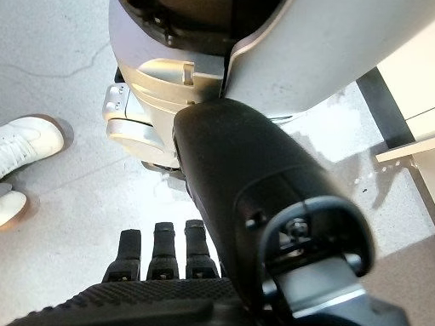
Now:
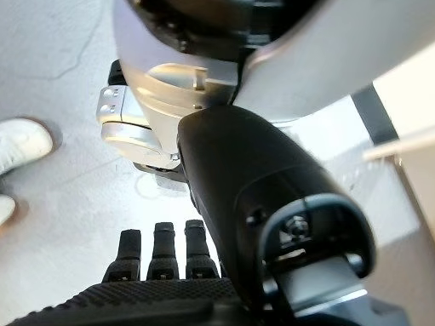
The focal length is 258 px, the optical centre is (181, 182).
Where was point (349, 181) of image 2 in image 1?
[362, 185]
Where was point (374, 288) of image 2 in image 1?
[388, 293]
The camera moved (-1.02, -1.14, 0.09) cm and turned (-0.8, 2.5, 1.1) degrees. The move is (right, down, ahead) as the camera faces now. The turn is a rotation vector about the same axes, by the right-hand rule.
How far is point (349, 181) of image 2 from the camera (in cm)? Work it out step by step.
Match in image 1: (362, 185)
Lens distortion: small
Without the rotation = (362, 185) rotated by (0.8, -2.5, -1.1) degrees = (346, 178)
Shift in x = 346 - 349 = -3 px, too small to triangulate
Estimated depth ≈ 79.9 cm
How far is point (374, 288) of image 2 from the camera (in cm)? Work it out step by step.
Match in image 1: (388, 293)
Lens distortion: small
Without the rotation = (388, 293) rotated by (0.8, -2.5, -1.1) degrees = (371, 281)
Shift in y = 281 - 288 = -7 px, too small to triangulate
Estimated depth ≈ 78.1 cm
